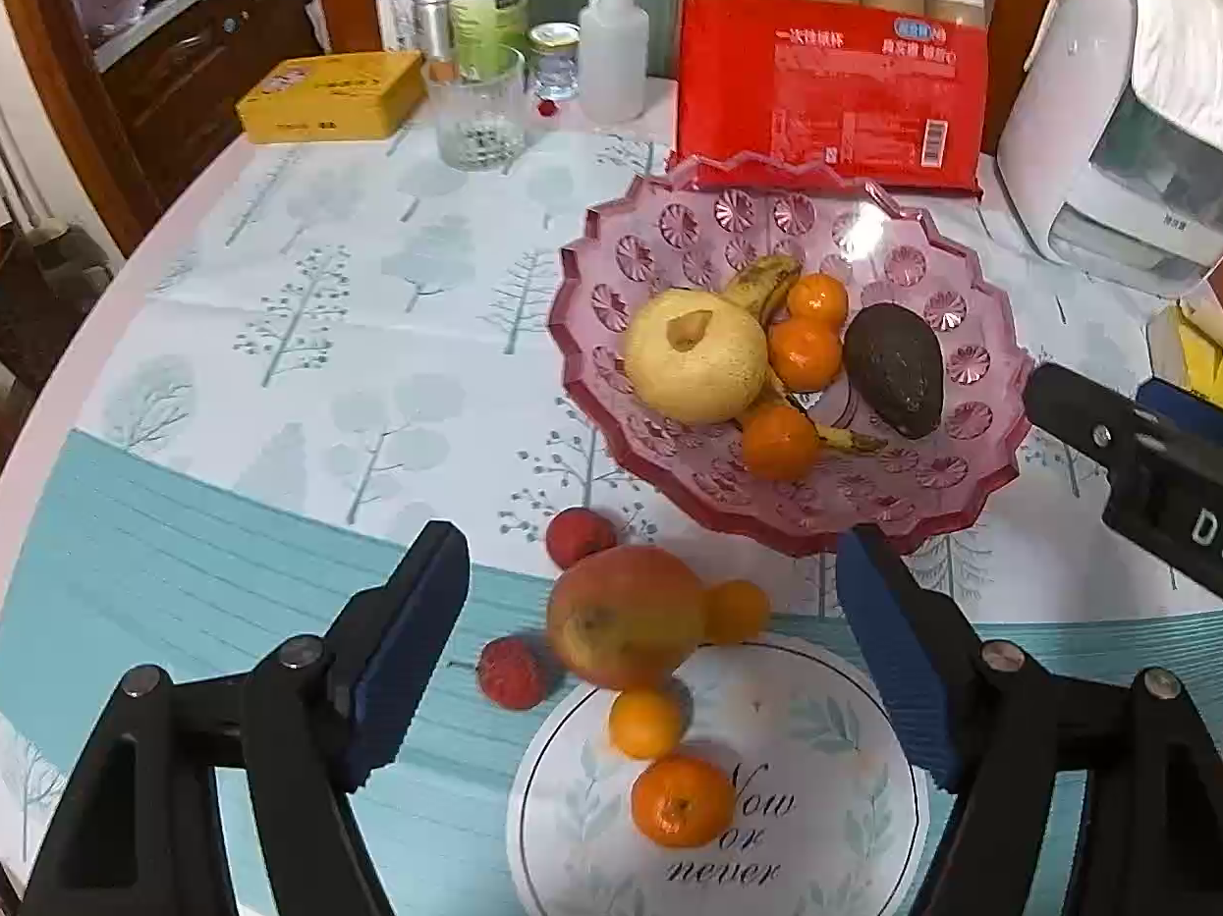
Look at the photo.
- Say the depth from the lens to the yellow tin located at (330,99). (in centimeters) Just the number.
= 46.7
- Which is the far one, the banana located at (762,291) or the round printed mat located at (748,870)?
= banana
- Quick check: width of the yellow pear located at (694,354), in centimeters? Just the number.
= 6.9
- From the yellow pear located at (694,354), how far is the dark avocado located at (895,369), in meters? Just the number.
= 0.119
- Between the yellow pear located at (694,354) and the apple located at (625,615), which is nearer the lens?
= apple
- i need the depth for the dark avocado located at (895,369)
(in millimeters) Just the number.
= 310
